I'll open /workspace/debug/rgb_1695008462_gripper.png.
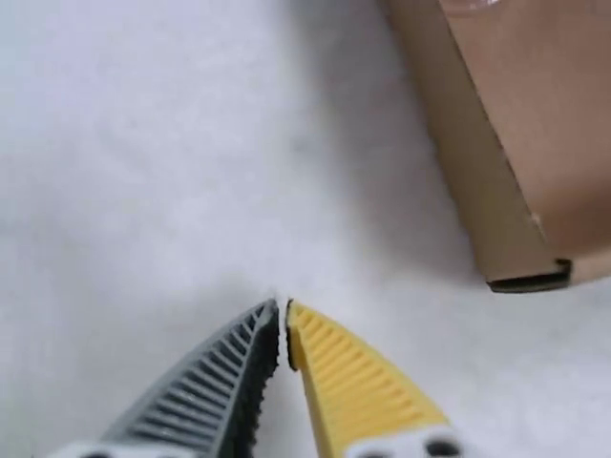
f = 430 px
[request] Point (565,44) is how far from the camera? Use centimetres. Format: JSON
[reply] {"value_cm": 15.8}
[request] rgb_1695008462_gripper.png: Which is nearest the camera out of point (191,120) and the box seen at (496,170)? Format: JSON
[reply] {"value": "box seen at (496,170)"}
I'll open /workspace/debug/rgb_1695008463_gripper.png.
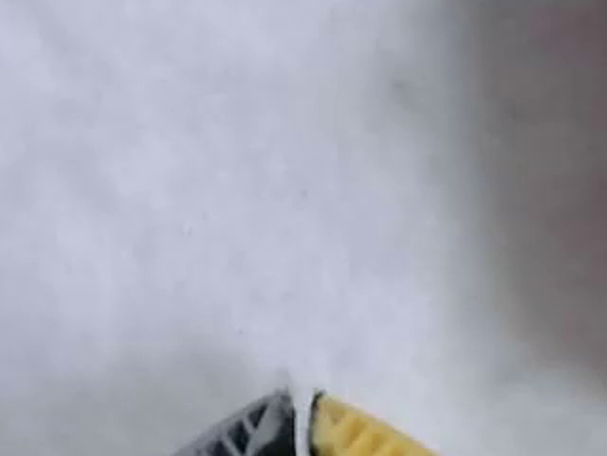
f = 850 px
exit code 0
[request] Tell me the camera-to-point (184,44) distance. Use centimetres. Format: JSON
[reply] {"value_cm": 17.1}
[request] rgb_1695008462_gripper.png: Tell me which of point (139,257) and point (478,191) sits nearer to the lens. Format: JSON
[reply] {"value": "point (478,191)"}
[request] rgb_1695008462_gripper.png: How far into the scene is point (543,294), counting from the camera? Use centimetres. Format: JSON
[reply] {"value_cm": 15.1}
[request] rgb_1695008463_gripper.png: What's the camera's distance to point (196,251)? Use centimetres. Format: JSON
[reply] {"value_cm": 16.4}
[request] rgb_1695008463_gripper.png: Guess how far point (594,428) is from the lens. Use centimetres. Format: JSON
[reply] {"value_cm": 15.4}
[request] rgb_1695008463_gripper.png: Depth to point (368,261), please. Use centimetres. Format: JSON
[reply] {"value_cm": 16.2}
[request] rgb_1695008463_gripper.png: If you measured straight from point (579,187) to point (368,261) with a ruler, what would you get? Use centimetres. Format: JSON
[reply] {"value_cm": 4.3}
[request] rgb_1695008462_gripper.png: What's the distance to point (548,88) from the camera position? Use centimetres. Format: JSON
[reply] {"value_cm": 15.7}
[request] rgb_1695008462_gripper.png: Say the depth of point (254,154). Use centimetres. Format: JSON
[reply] {"value_cm": 17.0}
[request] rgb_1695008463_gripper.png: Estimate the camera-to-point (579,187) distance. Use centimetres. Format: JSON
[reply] {"value_cm": 16.3}
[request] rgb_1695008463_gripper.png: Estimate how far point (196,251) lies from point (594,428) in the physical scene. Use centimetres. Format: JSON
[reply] {"value_cm": 8.1}
